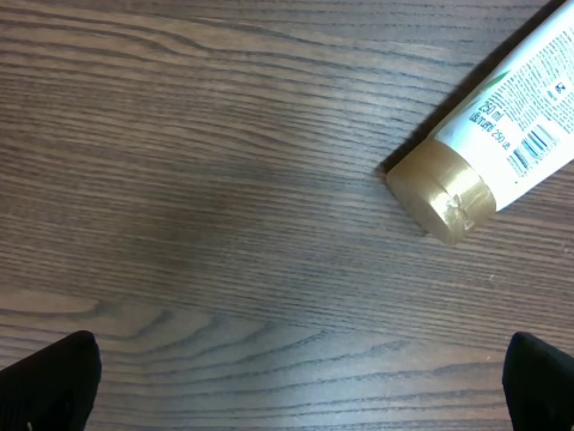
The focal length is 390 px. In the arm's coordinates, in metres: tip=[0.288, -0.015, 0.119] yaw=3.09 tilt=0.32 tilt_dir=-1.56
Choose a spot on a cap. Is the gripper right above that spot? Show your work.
Cap: pixel (439, 187)
Where the gripper would land: (299, 245)
Error right in the picture ≈ 0.063 m
Error up in the picture ≈ 0.037 m
Picture right, in the arm's axes = (cos(yaw), sin(yaw)) = (cos(3.09), sin(3.09)) = (-0.999, 0.052)
Picture up, in the arm's axes = (-sin(yaw), cos(yaw)) = (-0.052, -0.999)
Move = error right × picture right + error up × picture up = 0.063 × (-0.999, 0.052) + 0.037 × (-0.052, -0.999) = (-0.065, -0.034) m
Goal = tip + move = (0.288, -0.015) + (-0.065, -0.034) = (0.223, -0.049) m
Length of the move = √((-0.065)² + (-0.034)²) = 0.073 m
Lined up (within 0.02 m)? 0.073 ≥ 0.02, so no
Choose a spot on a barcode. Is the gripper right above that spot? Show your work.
Barcode: pixel (539, 143)
Where the gripper would land: (299, 245)
Error right in the picture ≈ 0.107 m
Error up in the picture ≈ 0.058 m
Picture right, in the arm's axes = (cos(yaw), sin(yaw)) = (cos(3.09), sin(3.09)) = (-0.999, 0.052)
Picture up, in the arm's axes = (-sin(yaw), cos(yaw)) = (-0.052, -0.999)
Move = error right × picture right + error up × picture up = 0.107 × (-0.999, 0.052) + 0.058 × (-0.052, -0.999) = (-0.110, -0.052) m
Goal = tip + move = (0.288, -0.015) + (-0.110, -0.052) = (0.178, -0.067) m
Length of the move = √((-0.110)² + (-0.052)²) = 0.122 m
Lined up (within 0.02 m)? 0.122 ≥ 0.02, so no
